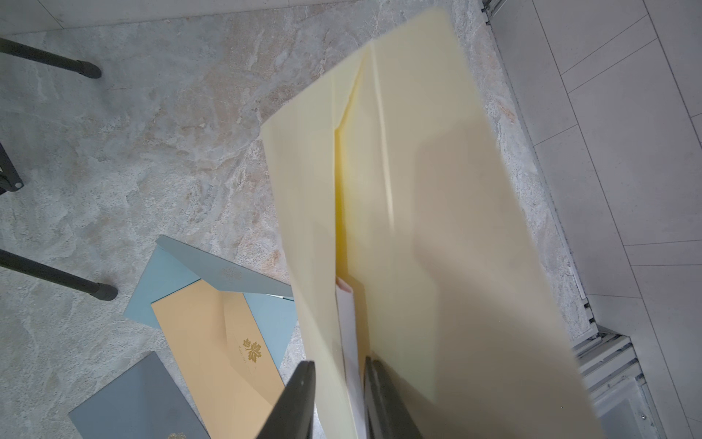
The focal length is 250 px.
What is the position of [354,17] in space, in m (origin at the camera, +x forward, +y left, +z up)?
(0.445, -0.025, 0.363)

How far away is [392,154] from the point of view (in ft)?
0.221

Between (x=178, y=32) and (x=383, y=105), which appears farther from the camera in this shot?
(x=178, y=32)

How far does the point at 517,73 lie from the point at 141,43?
704 millimetres

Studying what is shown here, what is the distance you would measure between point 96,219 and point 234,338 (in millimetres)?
236

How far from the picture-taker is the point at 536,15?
1.566 ft

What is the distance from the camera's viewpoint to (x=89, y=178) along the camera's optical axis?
32.8 cm

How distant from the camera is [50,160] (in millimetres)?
321

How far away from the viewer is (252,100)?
38.7cm

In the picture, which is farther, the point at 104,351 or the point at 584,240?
the point at 584,240

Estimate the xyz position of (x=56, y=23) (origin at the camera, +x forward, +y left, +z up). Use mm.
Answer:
(337, 391, 270)

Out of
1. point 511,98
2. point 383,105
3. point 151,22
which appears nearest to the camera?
point 383,105

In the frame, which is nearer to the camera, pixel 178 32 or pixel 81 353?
pixel 81 353

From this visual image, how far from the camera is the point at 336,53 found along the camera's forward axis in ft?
1.409

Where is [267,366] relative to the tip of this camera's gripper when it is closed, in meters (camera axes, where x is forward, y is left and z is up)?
(0.255, 0.104, -0.130)

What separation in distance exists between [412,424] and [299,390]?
1.31 inches

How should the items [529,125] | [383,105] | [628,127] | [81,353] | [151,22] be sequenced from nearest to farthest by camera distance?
[383,105], [81,353], [151,22], [628,127], [529,125]

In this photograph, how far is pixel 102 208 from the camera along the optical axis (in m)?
0.328

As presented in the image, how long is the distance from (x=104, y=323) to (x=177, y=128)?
0.263 metres

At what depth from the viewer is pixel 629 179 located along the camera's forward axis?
42.6cm

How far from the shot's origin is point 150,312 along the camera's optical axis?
326 millimetres

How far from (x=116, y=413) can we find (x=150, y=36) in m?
0.490

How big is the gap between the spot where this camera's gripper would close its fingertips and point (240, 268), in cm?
29.7

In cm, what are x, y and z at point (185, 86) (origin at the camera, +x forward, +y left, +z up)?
(36.6, 23.2, 20.2)

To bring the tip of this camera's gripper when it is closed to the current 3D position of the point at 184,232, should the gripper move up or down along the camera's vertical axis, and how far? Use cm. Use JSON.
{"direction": "up", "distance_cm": 4.9}

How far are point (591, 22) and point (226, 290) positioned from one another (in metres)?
0.712

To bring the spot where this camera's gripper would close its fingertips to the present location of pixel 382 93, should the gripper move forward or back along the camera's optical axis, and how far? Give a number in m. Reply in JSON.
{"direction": "back", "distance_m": 0.030}
